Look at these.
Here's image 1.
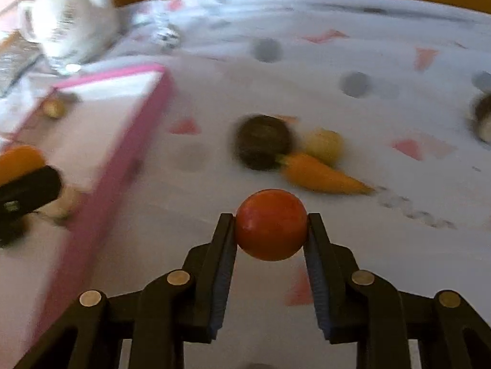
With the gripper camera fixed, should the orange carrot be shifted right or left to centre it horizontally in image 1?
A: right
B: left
B

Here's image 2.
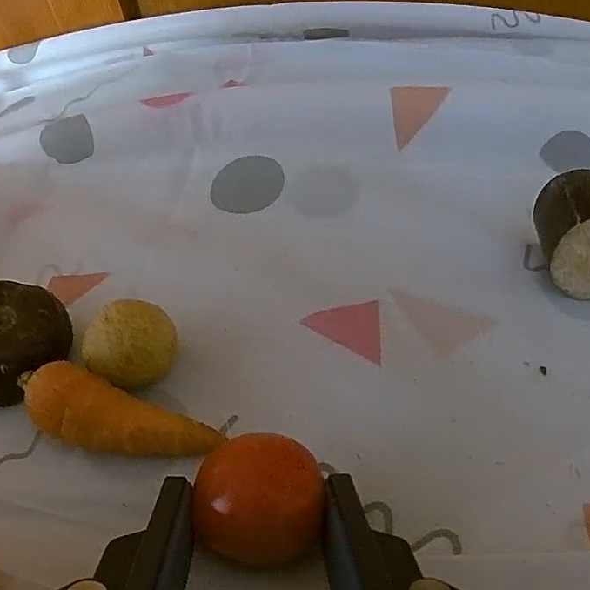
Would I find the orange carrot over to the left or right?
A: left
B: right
A

